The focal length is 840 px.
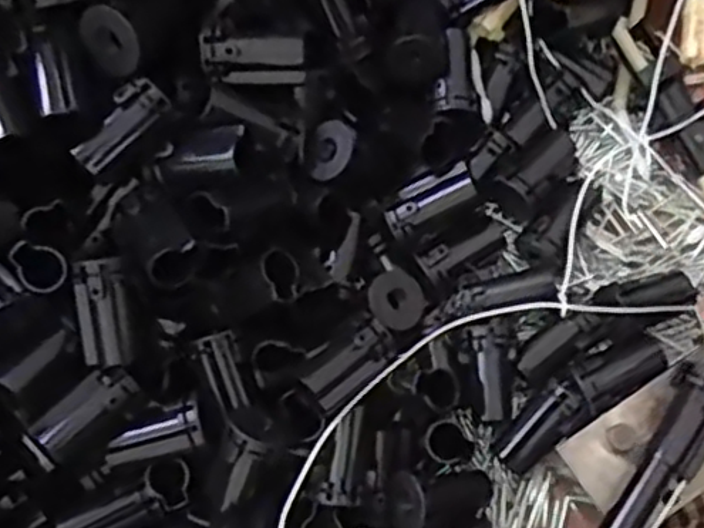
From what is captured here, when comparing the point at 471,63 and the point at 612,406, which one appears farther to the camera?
the point at 471,63

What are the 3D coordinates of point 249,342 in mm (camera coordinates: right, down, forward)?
(-35, 27, 292)

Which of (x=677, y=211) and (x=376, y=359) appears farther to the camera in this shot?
(x=677, y=211)

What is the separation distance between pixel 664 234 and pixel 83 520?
9.66 inches

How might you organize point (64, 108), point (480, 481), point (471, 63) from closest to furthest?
point (64, 108)
point (480, 481)
point (471, 63)

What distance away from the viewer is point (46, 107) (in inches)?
10.71

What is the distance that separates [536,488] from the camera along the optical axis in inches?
12.22

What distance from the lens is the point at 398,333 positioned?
11.69 inches

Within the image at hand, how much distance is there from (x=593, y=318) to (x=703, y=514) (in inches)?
6.07

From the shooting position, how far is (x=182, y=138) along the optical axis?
28.9 cm

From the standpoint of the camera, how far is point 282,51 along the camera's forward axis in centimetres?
29.5

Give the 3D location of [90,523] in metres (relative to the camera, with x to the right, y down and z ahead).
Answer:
(-0.091, 0.091, 0.295)

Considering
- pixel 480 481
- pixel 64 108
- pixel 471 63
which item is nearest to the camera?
pixel 64 108

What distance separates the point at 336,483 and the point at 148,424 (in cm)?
7.1

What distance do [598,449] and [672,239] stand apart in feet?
0.328

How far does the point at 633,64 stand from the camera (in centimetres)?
33.7

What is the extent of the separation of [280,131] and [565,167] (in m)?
0.116

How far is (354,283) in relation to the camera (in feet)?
1.010

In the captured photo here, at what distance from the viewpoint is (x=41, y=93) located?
273mm

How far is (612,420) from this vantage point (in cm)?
28.1

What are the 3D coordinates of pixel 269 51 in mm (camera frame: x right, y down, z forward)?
(-27, -72, 295)

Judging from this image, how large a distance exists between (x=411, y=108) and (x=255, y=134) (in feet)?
0.204

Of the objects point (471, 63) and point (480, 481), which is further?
point (471, 63)
